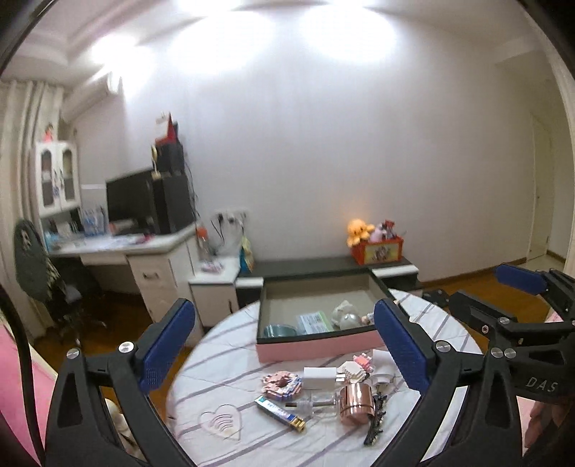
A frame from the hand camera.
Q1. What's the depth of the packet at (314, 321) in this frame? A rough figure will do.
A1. 39 centimeters

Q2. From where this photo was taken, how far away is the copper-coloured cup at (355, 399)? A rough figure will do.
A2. 21 centimeters

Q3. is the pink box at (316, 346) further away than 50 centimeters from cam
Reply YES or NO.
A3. NO

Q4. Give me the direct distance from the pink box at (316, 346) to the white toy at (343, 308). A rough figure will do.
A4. 10 centimeters

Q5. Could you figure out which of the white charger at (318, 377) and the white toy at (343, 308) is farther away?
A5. The white toy

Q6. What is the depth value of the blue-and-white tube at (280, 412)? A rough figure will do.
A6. 22 centimeters

